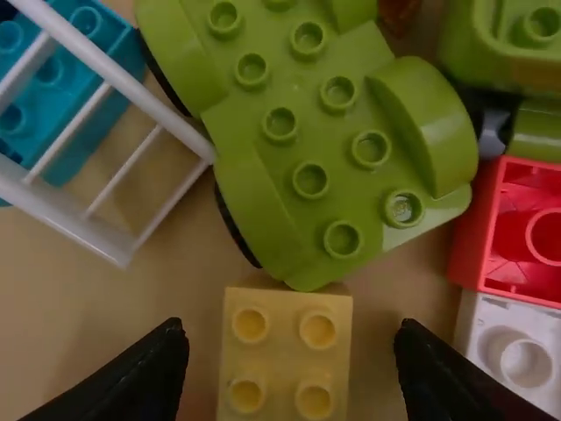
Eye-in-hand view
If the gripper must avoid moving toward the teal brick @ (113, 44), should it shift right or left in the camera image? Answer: Right.
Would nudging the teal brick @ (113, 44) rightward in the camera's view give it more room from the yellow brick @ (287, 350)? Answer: No.
